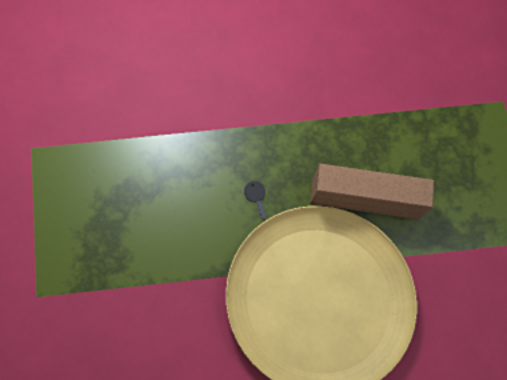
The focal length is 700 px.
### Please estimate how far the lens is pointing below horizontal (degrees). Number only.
70

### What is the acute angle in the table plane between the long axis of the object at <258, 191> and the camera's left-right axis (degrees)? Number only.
53

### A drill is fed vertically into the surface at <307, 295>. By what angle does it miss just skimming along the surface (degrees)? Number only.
90

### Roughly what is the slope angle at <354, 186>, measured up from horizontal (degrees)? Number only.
0

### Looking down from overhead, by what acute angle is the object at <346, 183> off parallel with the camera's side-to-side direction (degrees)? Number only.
7

